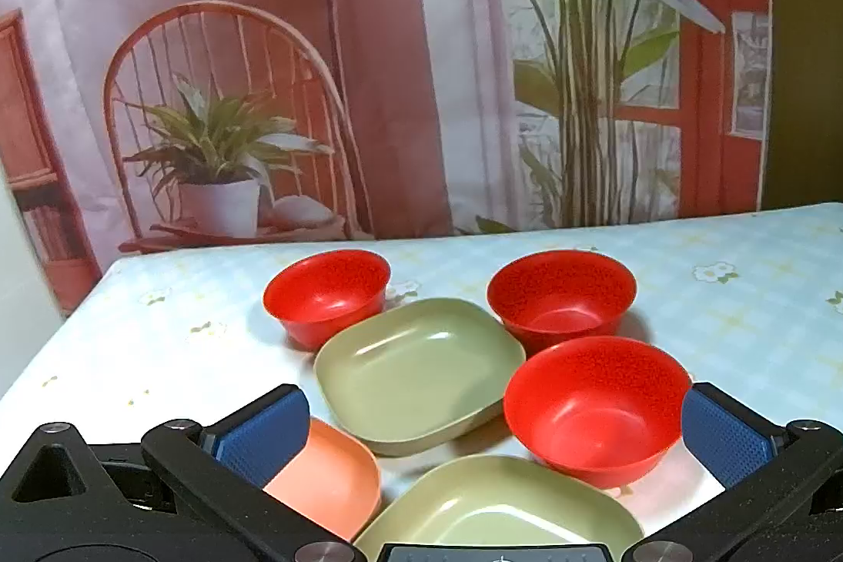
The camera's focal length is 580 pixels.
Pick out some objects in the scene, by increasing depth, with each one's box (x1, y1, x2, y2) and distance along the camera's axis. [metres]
olive green plate: [355, 455, 643, 562]; 0.327 m
orange plate: [265, 418, 381, 540]; 0.353 m
red bowl: [503, 336, 691, 489]; 0.386 m
olive green plate: [314, 298, 525, 457]; 0.447 m
red bowl: [487, 250, 637, 354]; 0.499 m
red bowl: [263, 249, 390, 350]; 0.533 m

